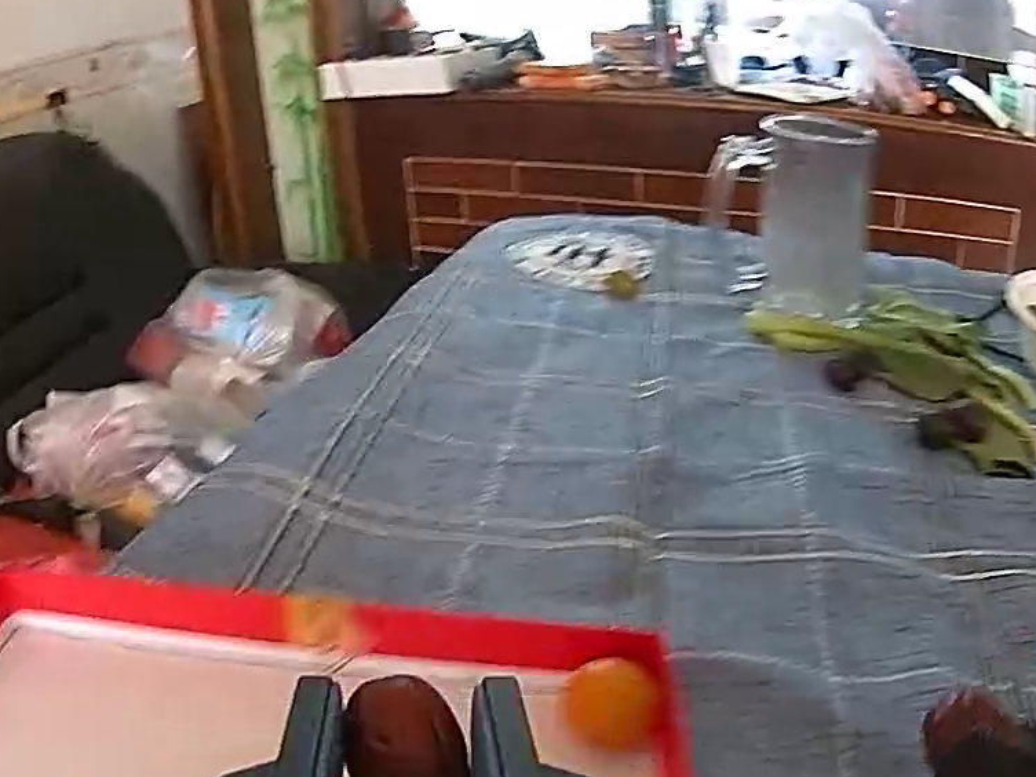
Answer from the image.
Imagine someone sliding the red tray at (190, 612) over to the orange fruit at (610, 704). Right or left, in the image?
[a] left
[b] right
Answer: [b] right
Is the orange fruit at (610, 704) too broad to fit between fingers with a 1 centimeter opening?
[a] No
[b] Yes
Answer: [b] Yes
